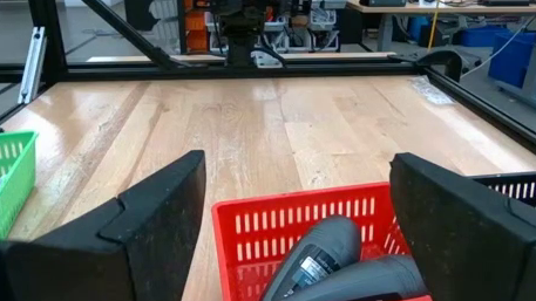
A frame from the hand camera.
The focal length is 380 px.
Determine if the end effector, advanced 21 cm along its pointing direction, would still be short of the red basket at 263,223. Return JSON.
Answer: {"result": false}
